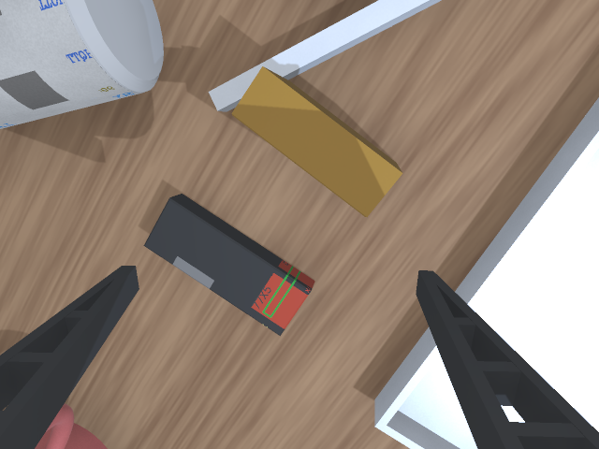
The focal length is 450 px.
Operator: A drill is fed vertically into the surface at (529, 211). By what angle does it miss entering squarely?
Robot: 90 deg
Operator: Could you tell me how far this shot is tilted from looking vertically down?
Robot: 15 deg
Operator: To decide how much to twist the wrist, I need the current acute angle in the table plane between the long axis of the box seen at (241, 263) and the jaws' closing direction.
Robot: 31 deg
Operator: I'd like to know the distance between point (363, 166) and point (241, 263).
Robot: 0.083m
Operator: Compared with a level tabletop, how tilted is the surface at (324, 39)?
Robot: 0 deg
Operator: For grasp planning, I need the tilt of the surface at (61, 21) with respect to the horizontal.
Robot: 18 deg
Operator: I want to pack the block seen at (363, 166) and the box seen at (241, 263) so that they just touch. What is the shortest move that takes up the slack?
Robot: 0.050m
